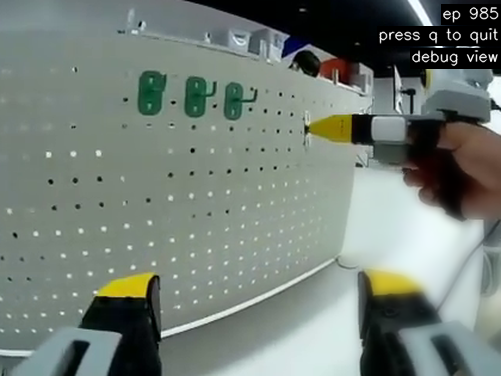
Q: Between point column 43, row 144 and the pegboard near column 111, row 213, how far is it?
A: Roughly 0.098 meters in a straight line.
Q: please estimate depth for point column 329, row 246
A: 0.518 meters.
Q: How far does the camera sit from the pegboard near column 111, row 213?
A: That's 0.230 meters.
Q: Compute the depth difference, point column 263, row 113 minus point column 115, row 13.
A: Roughly -1.564 meters.
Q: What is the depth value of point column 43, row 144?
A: Around 0.171 meters.
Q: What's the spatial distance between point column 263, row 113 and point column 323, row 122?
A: I'd say 0.115 meters.
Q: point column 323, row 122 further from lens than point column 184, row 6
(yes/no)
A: No
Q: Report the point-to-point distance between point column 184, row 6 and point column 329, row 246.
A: Approximately 3.011 meters.
